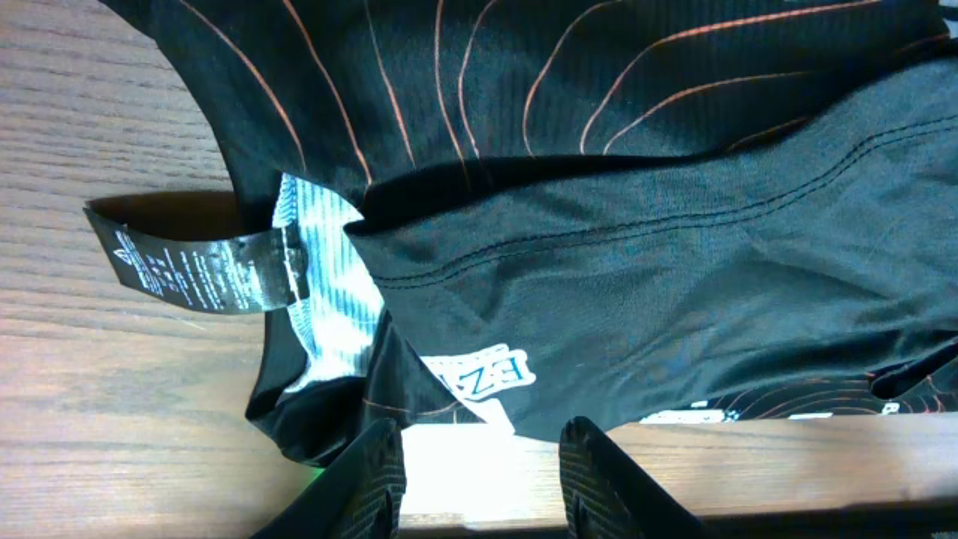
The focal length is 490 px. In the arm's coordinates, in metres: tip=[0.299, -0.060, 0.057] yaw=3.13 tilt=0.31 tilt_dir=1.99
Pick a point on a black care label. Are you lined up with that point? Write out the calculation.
Black care label: at (234, 276)
Going straight down, the gripper lands at: (454, 258)
Offset right in the picture: about -0.061 m
Offset up in the picture: about -0.004 m
Picture right, in the arm's axes = (cos(yaw), sin(yaw)) = (cos(3.13), sin(3.13)) = (-1.000, 0.012)
Picture up, in the arm's axes = (-sin(yaw), cos(yaw)) = (-0.012, -1.000)
Move = offset right * picture right + offset up * picture up = -0.061 * (-1.000, 0.012) + (-0.004) * (-0.012, -1.000) = (0.061, 0.003) m
Goal = tip + move = (0.299, -0.060) + (0.061, 0.003) = (0.360, -0.057) m
Distance to move = sqrt(0.061^2 + 0.003^2) = 0.061 m
Lined up (within 0.02 m)? 0.061 >= 0.02, so no
